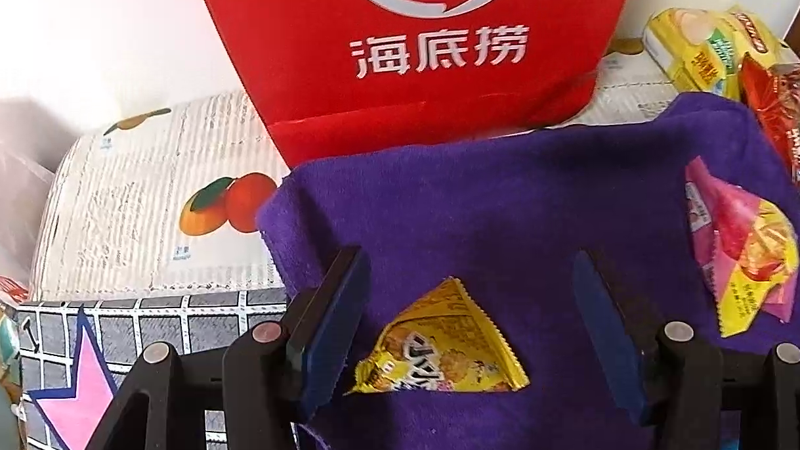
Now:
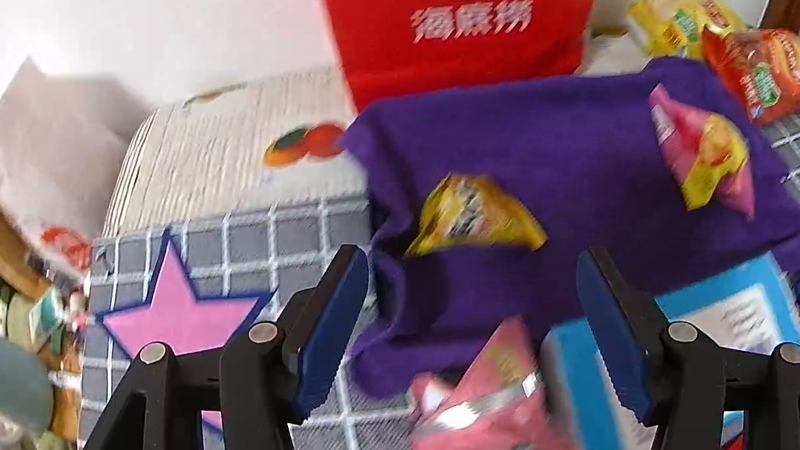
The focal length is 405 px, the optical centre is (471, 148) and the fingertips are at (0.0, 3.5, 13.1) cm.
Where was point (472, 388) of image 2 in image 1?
out of view
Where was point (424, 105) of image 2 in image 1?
[370, 171]
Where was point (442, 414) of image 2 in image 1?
out of view
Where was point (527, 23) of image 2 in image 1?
[522, 55]
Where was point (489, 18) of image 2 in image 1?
[466, 48]
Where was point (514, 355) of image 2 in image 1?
out of view
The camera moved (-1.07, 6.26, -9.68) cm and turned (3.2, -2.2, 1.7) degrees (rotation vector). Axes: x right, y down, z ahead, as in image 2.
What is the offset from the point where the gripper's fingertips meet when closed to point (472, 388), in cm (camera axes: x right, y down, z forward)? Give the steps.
Same point in image 1: out of view, so can't triangulate
Depth ~ 16.3 cm
Right of the camera ~ 0.0 cm
Down from the camera ~ 11.0 cm
Offset = (right, down, depth) - fingertips = (0.0, 11.0, 16.3) - (0.0, 3.5, 13.1) = (0.0, 7.5, 3.2) cm
If I closed now, would that point be between the fingertips? no
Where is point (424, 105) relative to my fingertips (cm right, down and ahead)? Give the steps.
Same point in image 1: (370, 171)
Lens distortion: small
Corrected for the turn = (370, 171) rotated by (-3.2, 2.2, -1.7) degrees = (387, 196)
Parallax in y = 196 - 105 = 91 px
Pixels from centre = 196 - 148 = 48 px
Depth = (focal length * move down - pixels from centre * move ahead) / parallax = (405 * 6.26 - 48 * (-9.68)) / 91 = (2535.3 - (-464.64)) / 91 = 2999.94 / 91 = 33.0 cm
Right of the camera = (x - centre x) * depth / focal length = (424 - 471) * 33.0 / 405 = -3.8 cm
Down from the camera = (y - centre y) * depth / focal length = (105 - 148) * 33.0 / 405 = -3.5 cm
Offset = (right, down, depth) - fingertips = (-3.8, -3.5, 33.0) - (0.0, 3.5, 13.1) = (-3.8, -7.0, 19.9) cm
If I closed now, would that point be between the fingertips? no
